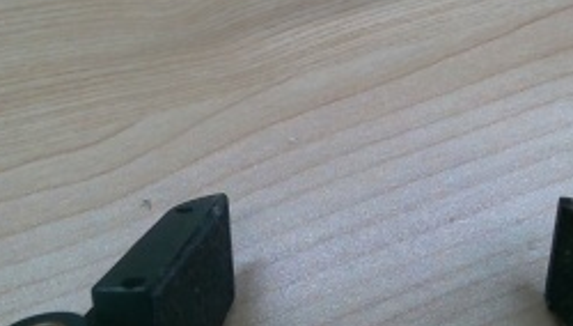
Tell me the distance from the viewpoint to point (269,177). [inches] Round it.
7 in
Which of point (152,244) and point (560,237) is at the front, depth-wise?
point (152,244)
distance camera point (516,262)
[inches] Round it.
6 in
